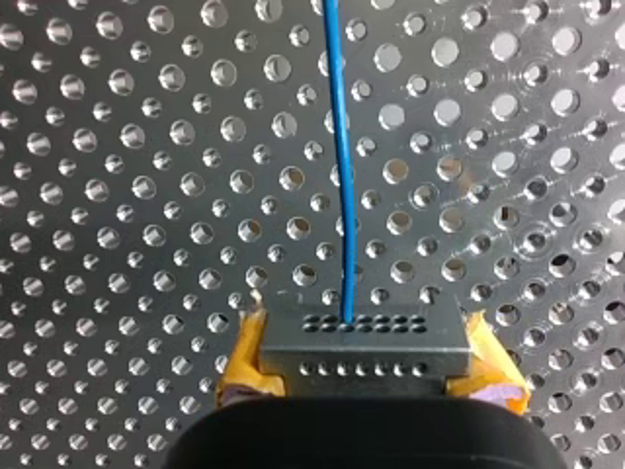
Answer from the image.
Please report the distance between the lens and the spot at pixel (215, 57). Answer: 21.9cm
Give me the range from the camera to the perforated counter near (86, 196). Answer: 24.6cm
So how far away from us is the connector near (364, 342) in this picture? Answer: 11.3cm
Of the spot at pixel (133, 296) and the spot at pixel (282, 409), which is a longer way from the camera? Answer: the spot at pixel (133, 296)
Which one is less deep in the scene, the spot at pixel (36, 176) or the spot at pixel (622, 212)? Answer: the spot at pixel (622, 212)
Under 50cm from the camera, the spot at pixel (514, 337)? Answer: yes
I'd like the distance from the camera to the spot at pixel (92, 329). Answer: 26.8cm
